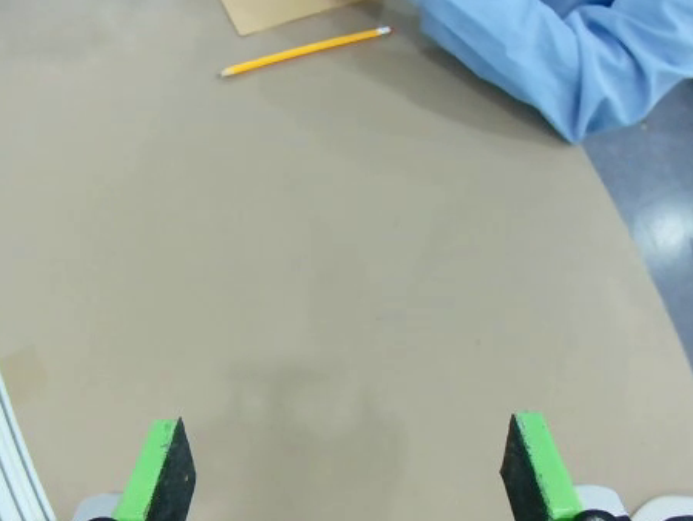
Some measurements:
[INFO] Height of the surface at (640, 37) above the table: 4.8 in
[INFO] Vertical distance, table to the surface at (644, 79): 3.8 in
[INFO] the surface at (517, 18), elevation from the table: 3.6 in
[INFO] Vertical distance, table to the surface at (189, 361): 0.0 in
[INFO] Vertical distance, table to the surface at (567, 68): 3.1 in
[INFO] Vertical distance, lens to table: 17.8 in
